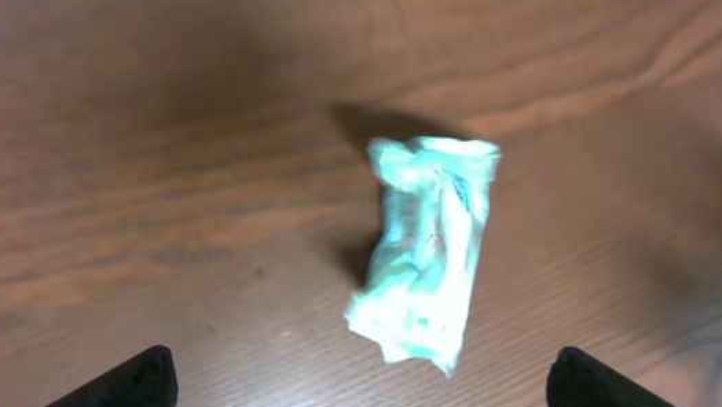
Prompt: Let me know the depth of the spot at pixel (663, 230). Reply in plain English.
Response: Maybe 29.6 centimeters.

Prompt: The spot at pixel (297, 282) is how far from the camera? Reply in plain English.
Response: Close to 24.0 centimeters.

Prompt: I'm checking: the spot at pixel (334, 310) further than 40 centimeters from the camera?
Response: no

Prompt: I'd like the distance from the camera to the spot at pixel (180, 62). Reply in plain English.
Response: About 24.1 centimeters from the camera.

Prompt: I'm checking: the spot at pixel (589, 319) further than 13 centimeters from the camera?
Response: yes

